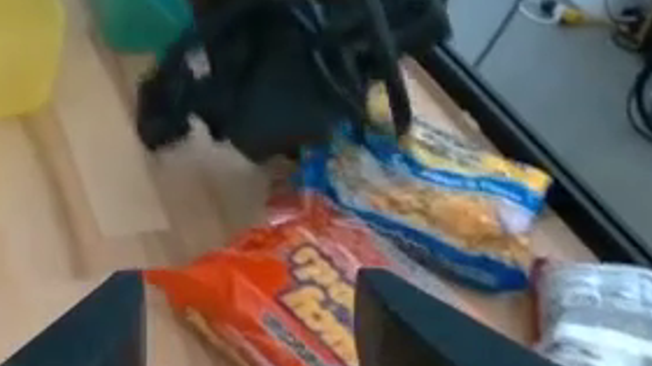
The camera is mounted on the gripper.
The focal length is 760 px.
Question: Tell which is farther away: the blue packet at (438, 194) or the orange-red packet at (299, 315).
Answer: the blue packet

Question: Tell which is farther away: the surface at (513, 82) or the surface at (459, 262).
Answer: the surface at (513, 82)

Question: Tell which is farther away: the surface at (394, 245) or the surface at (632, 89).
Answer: the surface at (632, 89)

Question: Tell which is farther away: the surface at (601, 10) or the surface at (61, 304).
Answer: the surface at (601, 10)

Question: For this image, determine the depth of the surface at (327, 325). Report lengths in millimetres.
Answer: 352 mm

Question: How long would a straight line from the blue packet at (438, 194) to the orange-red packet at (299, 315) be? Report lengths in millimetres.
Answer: 142 mm

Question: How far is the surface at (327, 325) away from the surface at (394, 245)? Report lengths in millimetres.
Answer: 98 mm

